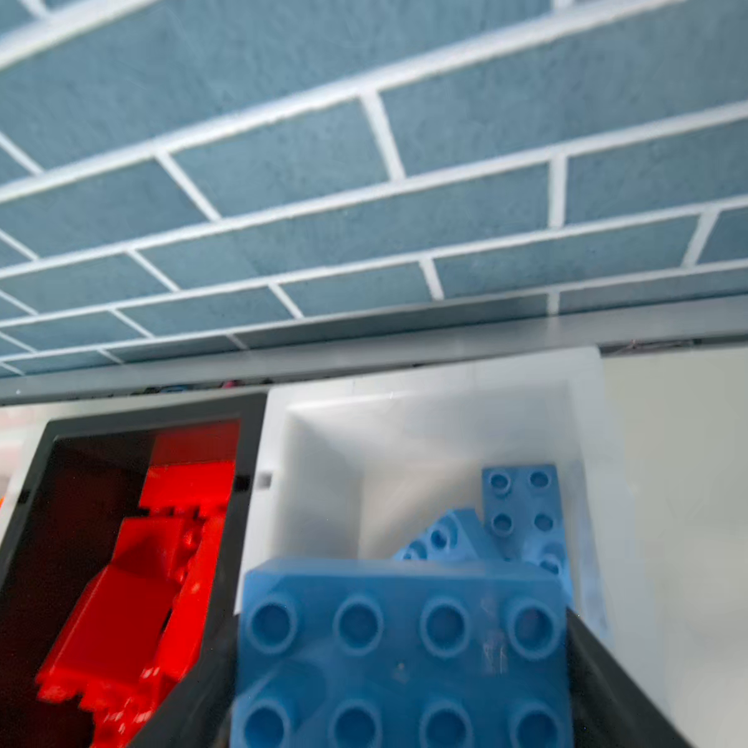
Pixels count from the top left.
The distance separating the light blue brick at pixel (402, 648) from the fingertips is 0.03 m.
